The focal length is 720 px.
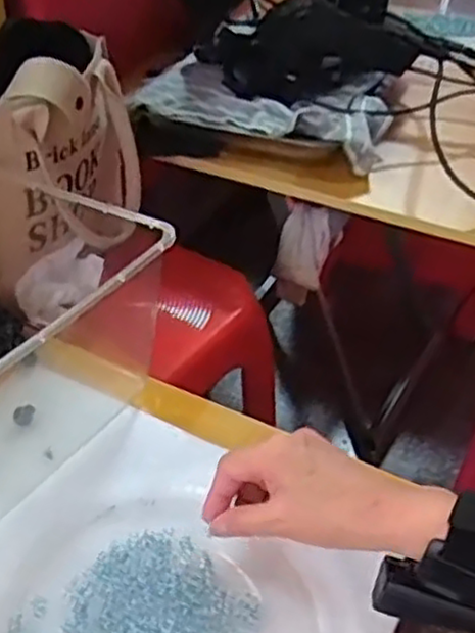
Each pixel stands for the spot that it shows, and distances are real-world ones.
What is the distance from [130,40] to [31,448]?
0.743 m

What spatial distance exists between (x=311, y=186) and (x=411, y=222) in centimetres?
12.6

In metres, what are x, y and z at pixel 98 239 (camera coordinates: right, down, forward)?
(-0.150, -0.080, 0.778)

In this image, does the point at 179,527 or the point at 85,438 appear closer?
the point at 179,527

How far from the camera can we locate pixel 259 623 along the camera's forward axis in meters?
0.477

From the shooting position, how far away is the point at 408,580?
1.523 feet

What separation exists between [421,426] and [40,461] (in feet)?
3.533

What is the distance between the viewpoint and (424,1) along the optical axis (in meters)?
1.416

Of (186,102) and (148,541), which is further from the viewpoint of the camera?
(186,102)

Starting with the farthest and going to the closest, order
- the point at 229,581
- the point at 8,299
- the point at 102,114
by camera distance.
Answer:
the point at 102,114 → the point at 8,299 → the point at 229,581

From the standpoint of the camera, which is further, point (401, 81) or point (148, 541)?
point (401, 81)

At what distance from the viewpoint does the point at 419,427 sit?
1.513m

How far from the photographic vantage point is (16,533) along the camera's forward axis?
20.66 inches

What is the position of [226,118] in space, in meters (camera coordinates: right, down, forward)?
(-0.019, -0.232, 0.925)

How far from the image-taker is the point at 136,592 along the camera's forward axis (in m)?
0.488

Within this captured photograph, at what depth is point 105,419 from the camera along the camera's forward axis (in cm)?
63.1

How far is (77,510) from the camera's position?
0.550 meters

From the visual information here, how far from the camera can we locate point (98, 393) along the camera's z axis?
0.652 meters

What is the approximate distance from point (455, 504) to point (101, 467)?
0.287m

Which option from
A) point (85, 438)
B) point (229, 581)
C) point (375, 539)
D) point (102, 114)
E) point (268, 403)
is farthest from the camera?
point (268, 403)

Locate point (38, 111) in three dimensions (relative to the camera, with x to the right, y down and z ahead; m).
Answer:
(-0.192, -0.192, 0.705)

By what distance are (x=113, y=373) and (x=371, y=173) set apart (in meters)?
0.418

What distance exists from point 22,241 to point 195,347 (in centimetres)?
23.8
